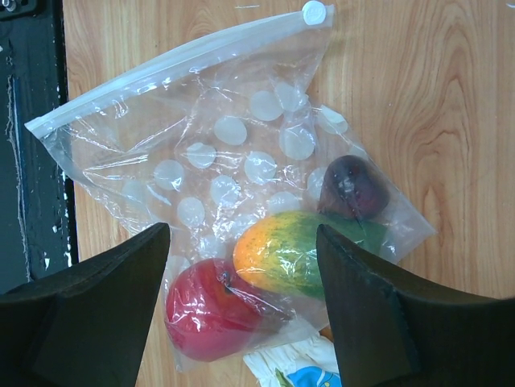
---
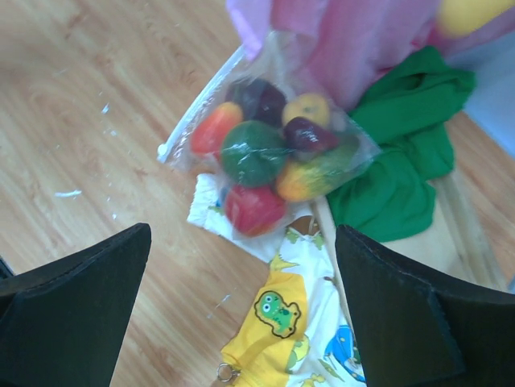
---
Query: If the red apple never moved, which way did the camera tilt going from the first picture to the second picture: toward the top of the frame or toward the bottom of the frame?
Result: toward the bottom of the frame
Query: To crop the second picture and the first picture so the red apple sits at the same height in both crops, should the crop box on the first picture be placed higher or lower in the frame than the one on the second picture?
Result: lower
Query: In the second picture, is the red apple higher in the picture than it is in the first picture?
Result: yes
